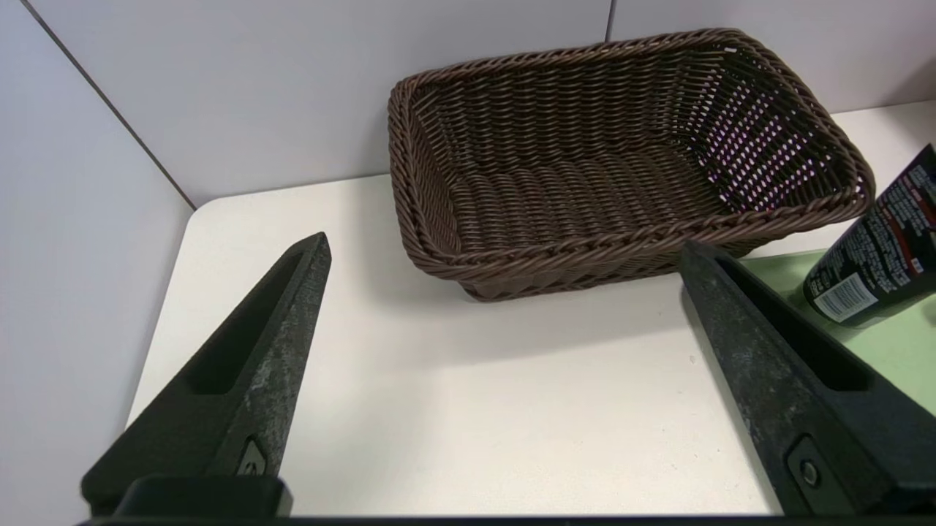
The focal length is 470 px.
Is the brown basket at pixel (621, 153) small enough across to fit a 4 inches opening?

No.

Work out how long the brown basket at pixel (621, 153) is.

11.7 inches.

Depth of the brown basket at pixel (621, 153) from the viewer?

17.3 inches.

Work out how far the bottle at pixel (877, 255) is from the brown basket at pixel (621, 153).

8.5 inches.

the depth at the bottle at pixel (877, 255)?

10.7 inches.

